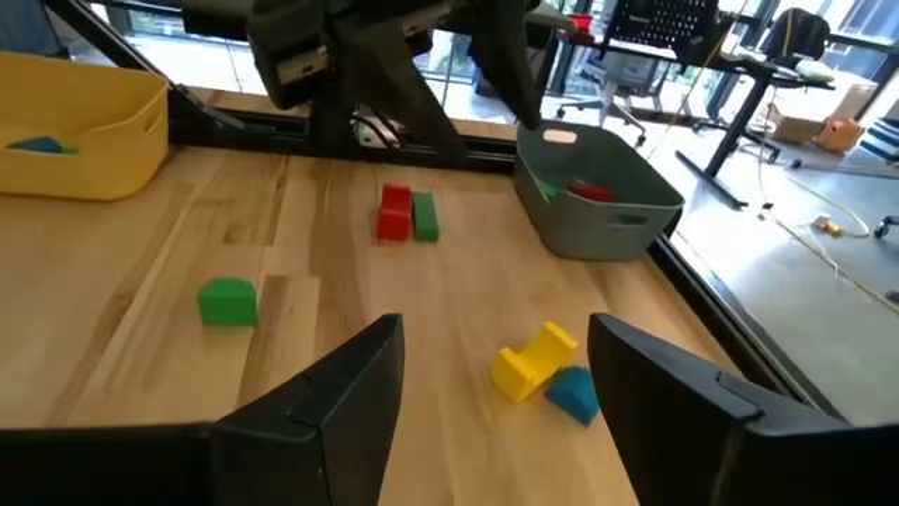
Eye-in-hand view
Q: Let's figure out how wide the small green block at x=226, y=297 is. Answer in centimetres. Roughly is fine.
A: 4
Q: How much distance separates the camera from the blue block at x=569, y=394, in centimetres? Roughly is fine.
A: 32
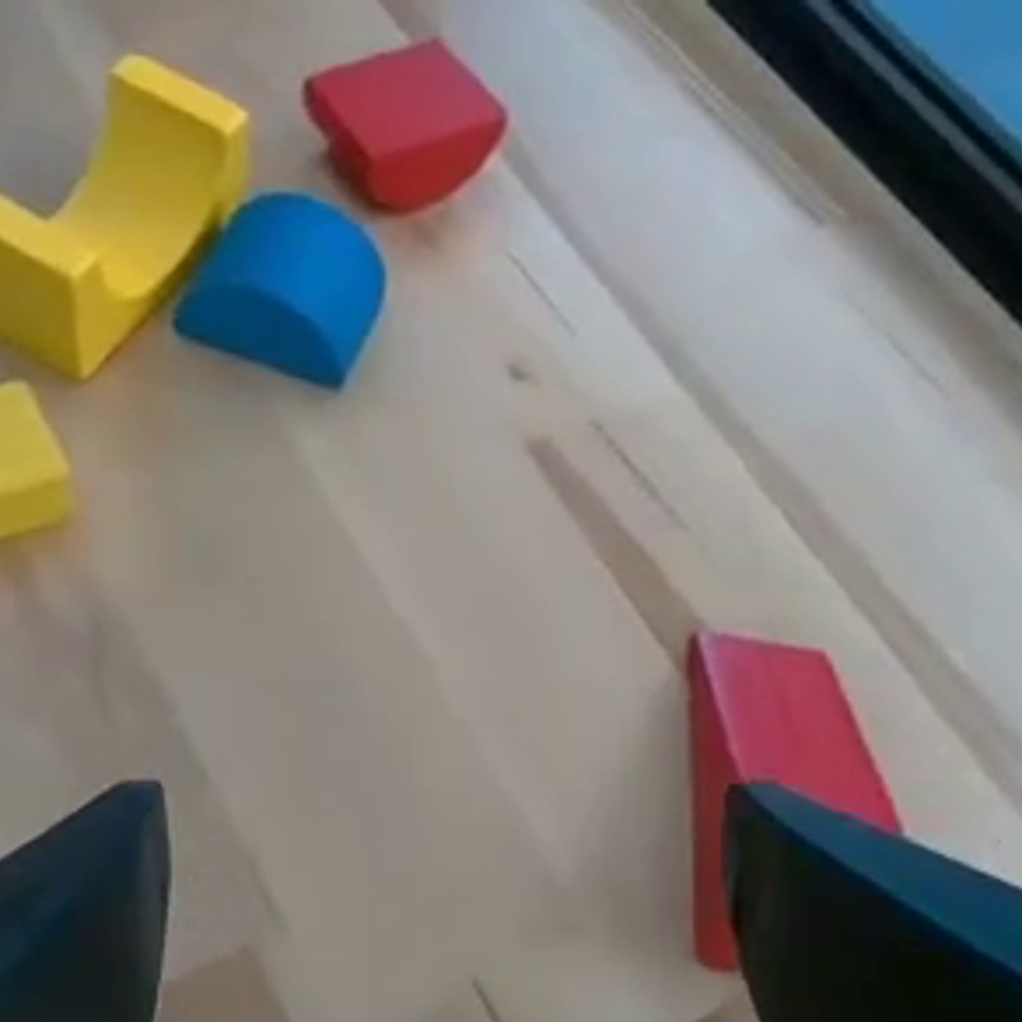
Q: Let's figure out how wide the blue arch block at x=285, y=292 is. Answer in centimetres. Roughly is fine.
A: 4
Q: How much distance separates the camera from the red block at x=411, y=120, in centimetres? Roughly is fine.
A: 25
